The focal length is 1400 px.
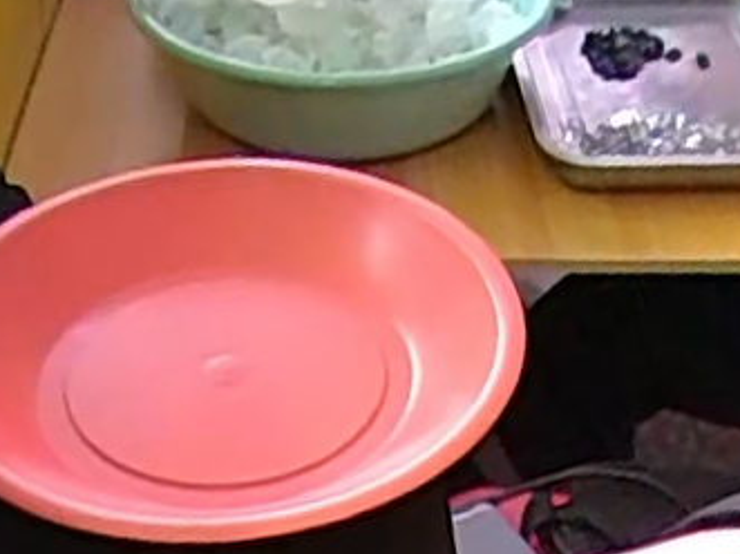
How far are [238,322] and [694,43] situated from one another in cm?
81.3

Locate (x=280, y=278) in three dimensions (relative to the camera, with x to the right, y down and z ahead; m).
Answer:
(-0.034, 0.000, 0.528)

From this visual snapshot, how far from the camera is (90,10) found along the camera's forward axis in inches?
52.37

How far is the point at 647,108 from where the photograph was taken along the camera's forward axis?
1.109 m

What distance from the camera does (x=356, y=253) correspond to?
51.7cm

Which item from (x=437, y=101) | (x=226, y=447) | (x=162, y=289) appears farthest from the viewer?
(x=437, y=101)

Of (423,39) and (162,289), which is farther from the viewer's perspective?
(423,39)

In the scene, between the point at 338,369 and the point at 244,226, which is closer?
the point at 338,369

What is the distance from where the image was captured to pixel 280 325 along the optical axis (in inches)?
20.00

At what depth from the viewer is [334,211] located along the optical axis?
0.535 meters

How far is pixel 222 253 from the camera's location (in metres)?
0.532

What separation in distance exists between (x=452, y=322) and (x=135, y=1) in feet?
2.119

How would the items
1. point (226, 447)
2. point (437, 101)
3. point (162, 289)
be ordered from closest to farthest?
point (226, 447), point (162, 289), point (437, 101)

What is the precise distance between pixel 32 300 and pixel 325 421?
0.114 metres

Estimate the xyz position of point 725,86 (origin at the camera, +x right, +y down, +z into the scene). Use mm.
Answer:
(298, -160, 1159)

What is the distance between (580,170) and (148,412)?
55.8 centimetres

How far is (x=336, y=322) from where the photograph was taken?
1.636 feet

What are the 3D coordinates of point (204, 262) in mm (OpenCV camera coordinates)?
(-63, -6, 531)

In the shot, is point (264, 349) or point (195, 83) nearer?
point (264, 349)

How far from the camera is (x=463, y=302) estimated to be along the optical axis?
0.479 metres

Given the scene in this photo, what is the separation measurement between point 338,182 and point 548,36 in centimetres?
66.4

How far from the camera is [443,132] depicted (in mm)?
1024

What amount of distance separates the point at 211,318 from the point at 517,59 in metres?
0.598
